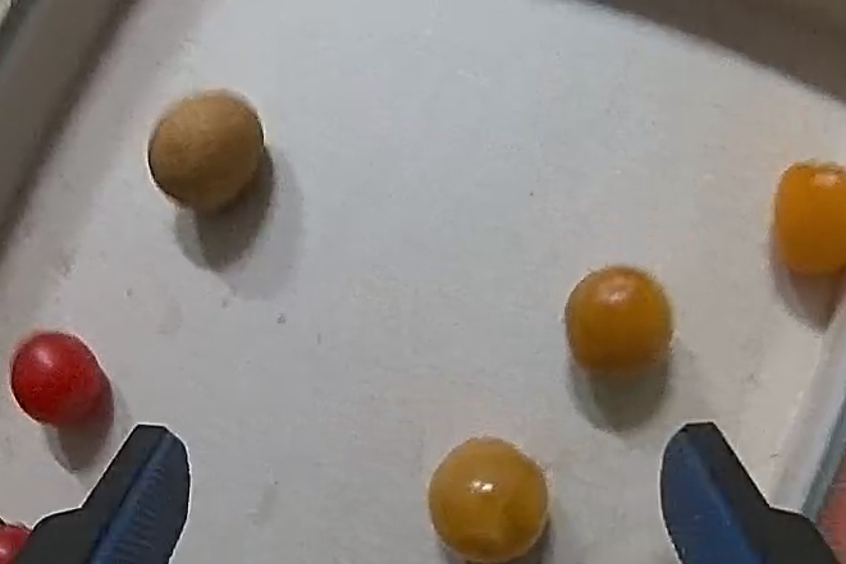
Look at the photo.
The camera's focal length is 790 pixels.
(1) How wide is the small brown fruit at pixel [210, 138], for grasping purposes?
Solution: 2.7 cm.
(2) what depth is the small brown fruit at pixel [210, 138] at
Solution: 16.7 cm.
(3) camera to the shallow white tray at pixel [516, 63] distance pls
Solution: 17.9 cm.
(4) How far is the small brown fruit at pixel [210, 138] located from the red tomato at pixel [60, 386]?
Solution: 6.7 cm.
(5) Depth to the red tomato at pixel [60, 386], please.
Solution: 16.5 cm.
